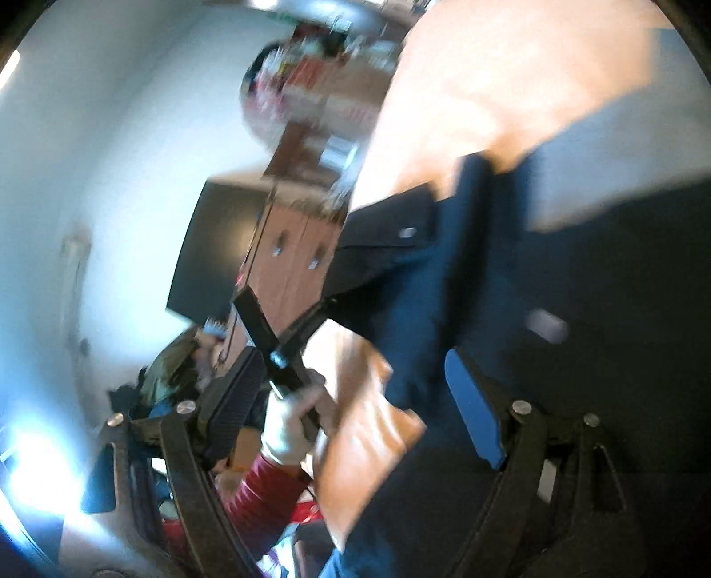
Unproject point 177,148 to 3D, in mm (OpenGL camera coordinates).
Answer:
(-1194, 885, -1419)

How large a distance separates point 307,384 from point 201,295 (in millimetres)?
1297

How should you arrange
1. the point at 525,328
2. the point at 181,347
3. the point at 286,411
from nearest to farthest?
1. the point at 525,328
2. the point at 286,411
3. the point at 181,347

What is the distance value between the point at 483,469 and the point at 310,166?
1.648m

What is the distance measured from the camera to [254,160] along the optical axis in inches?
59.71

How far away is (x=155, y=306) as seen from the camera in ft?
4.638

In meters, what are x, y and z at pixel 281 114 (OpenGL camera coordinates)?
(-0.435, 0.988, -1.387)

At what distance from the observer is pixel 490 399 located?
74 mm

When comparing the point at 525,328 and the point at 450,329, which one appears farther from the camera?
the point at 450,329

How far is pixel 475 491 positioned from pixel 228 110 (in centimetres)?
207.5

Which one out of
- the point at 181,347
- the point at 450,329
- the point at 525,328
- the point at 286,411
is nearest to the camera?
the point at 525,328

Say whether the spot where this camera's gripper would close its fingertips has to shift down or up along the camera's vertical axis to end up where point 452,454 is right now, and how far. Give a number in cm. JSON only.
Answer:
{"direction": "down", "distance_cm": 9.2}

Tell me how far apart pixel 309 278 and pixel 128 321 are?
137.1cm

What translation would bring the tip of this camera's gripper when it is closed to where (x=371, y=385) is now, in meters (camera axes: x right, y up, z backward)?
(0.021, -0.093, -0.184)

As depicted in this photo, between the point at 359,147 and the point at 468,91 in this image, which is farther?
the point at 359,147

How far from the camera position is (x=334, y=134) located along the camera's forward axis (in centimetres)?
149.0

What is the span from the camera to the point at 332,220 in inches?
52.65

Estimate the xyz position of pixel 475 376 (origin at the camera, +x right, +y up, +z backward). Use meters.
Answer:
(0.044, -0.035, -0.088)

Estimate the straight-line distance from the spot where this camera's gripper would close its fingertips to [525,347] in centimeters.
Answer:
10.1

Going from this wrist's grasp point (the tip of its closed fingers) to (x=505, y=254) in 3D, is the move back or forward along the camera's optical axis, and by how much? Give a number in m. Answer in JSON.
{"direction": "forward", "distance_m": 0.048}

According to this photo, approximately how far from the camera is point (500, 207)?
0.197 m

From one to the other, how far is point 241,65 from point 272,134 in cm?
74.2

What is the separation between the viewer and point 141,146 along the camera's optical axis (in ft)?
4.485

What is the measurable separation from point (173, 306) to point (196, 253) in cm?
35.6

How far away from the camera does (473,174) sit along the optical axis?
0.689 feet

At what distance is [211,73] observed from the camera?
1399mm

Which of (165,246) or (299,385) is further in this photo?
(165,246)
